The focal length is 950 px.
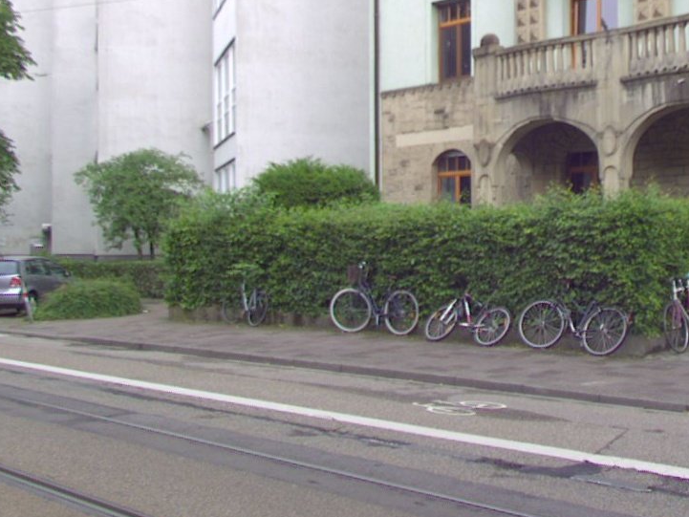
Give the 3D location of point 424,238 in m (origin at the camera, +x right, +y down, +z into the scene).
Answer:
(1.29, -0.30, 15.00)

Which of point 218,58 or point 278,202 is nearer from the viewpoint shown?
point 278,202

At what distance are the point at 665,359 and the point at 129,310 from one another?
15.7m

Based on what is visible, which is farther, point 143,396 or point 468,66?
point 468,66

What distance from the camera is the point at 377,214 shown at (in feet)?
53.7

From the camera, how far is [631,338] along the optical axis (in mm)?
12111

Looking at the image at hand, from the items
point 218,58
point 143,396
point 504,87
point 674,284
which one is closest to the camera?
point 143,396

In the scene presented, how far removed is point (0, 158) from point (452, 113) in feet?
54.4

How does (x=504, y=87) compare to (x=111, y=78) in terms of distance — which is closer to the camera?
(x=504, y=87)

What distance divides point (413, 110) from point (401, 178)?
168 cm

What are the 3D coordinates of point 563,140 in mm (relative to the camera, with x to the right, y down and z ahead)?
(4607, -2418, 19547)

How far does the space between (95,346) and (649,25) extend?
11.1 m

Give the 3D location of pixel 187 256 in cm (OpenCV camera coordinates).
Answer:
(-310, -4, 2002)

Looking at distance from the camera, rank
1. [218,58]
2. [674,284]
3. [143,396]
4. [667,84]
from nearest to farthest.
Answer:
[143,396], [674,284], [667,84], [218,58]

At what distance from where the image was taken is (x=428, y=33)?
23.3 metres

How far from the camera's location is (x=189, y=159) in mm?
36459

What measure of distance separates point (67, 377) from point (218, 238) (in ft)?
24.9

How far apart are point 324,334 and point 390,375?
4.67m

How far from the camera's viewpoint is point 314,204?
1963 centimetres

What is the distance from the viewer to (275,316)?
1794 cm

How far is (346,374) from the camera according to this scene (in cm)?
1233

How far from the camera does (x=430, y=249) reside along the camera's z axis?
48.8ft

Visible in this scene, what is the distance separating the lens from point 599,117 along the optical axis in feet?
56.1
